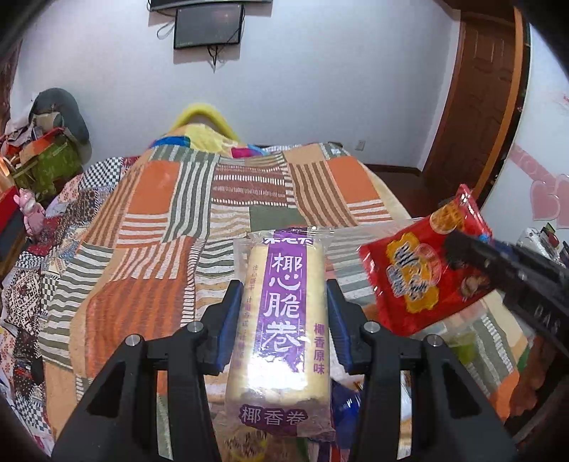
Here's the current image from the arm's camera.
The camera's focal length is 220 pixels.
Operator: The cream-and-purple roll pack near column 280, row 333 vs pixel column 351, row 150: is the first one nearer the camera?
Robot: Yes
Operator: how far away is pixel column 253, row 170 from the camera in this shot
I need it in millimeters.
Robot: About 539 mm
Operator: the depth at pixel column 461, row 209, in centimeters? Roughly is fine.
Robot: About 12 cm
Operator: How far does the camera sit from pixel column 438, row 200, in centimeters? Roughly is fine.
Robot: About 165 cm
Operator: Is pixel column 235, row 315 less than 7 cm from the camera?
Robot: No
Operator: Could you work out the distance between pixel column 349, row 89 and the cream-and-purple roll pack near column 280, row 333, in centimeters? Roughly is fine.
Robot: About 165 cm
